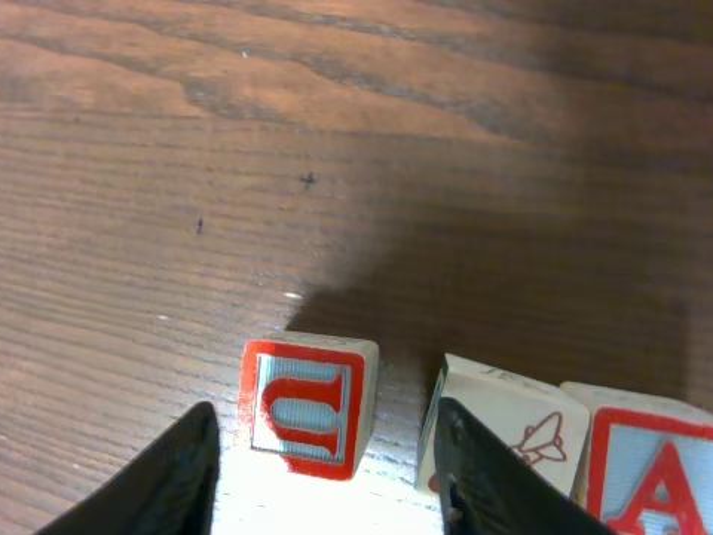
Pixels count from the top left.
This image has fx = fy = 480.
- need to line the fingers up with the small pale cube seen at 528,413, which way, left or right?
A. right B. left
- A
- If you want to line up with the block seen at 670,468, is it a left or a right move?
A. left B. right
- B
- How far ahead of the fingertips is the small pale cube seen at 528,413, measured along the gripper's pointing direction, in inches?
- 0.3 in.
